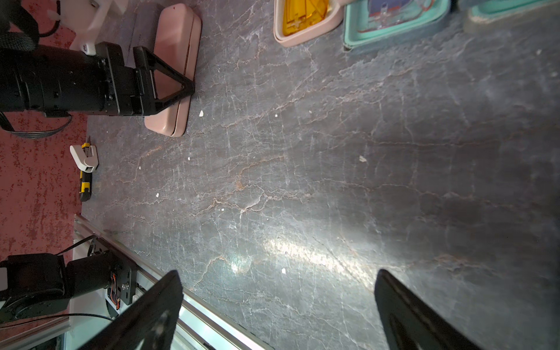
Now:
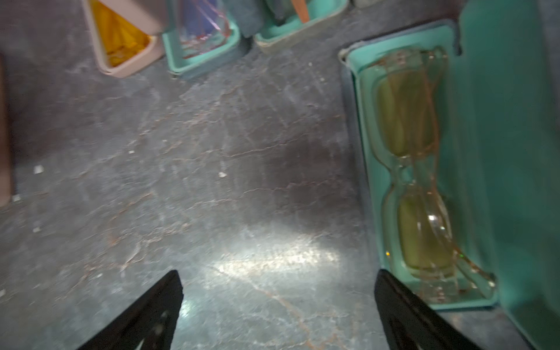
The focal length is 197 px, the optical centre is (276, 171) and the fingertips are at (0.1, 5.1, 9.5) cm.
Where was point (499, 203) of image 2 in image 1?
out of view
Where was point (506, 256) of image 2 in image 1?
out of view
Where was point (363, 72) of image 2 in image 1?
out of view
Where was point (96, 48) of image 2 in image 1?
[276, 18]
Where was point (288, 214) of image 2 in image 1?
[435, 226]
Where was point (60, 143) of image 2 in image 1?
[221, 96]
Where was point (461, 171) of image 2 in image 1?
out of view
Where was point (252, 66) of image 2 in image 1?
[440, 47]
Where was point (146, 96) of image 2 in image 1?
[304, 67]
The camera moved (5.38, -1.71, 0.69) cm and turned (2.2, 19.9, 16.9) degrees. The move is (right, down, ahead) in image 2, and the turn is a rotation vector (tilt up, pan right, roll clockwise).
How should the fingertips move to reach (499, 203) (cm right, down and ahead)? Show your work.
Match in image 1: out of view, so can't triangulate
Depth by eye ≈ 10.5 cm
Right of the camera ≈ 12.0 cm
Down from the camera ≈ 1.6 cm
Offset = (right, down, depth) − fingertips = (12.0, 1.6, 10.5) − (0.1, 5.1, 9.5) = (11.9, -3.5, 1.0) cm
Is that point where the fingertips would close? no
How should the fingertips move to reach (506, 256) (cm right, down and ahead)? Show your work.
Match in image 1: out of view, so can't triangulate
Depth by eye ≈ 10.6 cm
Right of the camera ≈ 12.5 cm
Down from the camera ≈ 4.3 cm
Offset = (right, down, depth) − fingertips = (12.5, 4.3, 10.6) − (0.1, 5.1, 9.5) = (12.4, -0.8, 1.1) cm
Is that point where the fingertips would close? no
